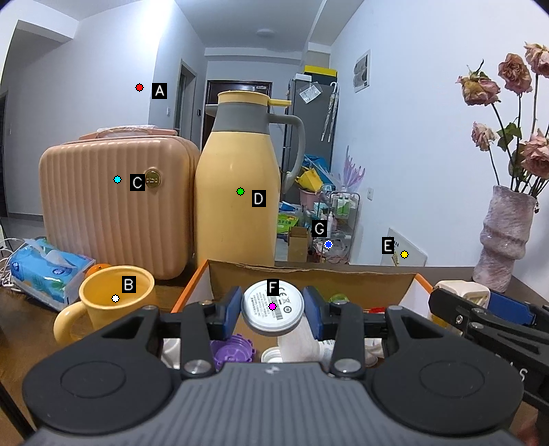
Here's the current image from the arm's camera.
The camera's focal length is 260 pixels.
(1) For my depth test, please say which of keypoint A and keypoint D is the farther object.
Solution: keypoint A
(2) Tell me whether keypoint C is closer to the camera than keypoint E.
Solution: yes
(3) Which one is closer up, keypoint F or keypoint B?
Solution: keypoint F
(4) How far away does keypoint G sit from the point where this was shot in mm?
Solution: 2074 mm
